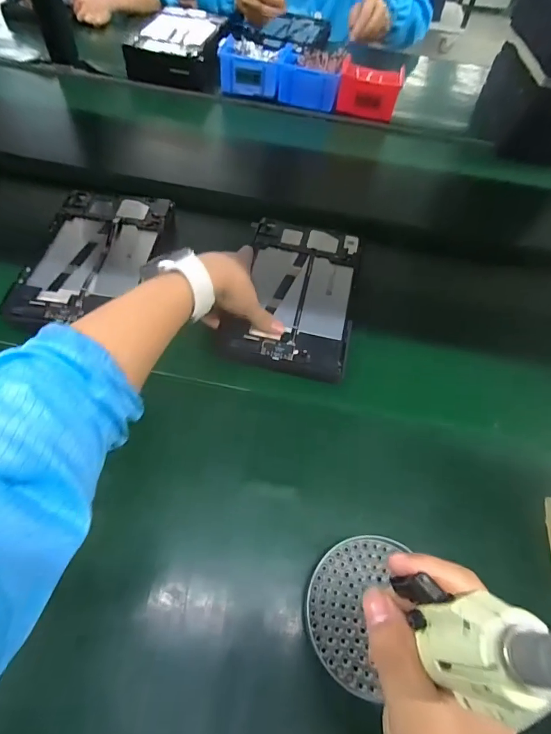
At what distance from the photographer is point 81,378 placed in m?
0.252

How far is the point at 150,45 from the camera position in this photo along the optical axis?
766mm

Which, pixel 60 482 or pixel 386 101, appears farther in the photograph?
pixel 386 101

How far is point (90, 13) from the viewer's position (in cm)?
89.0

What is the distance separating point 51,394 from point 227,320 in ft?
0.883

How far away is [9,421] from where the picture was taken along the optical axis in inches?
8.44

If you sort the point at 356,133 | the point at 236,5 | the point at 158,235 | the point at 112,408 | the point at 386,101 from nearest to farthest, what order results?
the point at 112,408, the point at 158,235, the point at 386,101, the point at 356,133, the point at 236,5

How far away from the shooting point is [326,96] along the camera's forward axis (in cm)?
76.5

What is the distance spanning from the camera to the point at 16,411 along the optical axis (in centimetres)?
21.7

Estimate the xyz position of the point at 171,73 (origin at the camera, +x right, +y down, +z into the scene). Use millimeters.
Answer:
(-205, -580, 790)

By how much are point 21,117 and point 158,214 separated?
3.779 feet

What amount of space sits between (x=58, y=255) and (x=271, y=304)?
0.282m

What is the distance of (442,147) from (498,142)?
10.2 centimetres

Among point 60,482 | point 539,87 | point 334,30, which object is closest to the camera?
point 60,482

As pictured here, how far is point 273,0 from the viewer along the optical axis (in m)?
0.840

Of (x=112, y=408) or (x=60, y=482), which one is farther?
(x=112, y=408)

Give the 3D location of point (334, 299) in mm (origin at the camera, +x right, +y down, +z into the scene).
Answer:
(75, -85, 506)

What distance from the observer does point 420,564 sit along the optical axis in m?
0.220

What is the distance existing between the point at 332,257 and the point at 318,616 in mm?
418

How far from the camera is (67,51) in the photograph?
0.784 metres

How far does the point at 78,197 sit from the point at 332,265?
381 mm

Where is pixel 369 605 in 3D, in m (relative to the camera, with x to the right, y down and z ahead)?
(0.051, 0.130, 0.217)

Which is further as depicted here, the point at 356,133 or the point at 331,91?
the point at 356,133
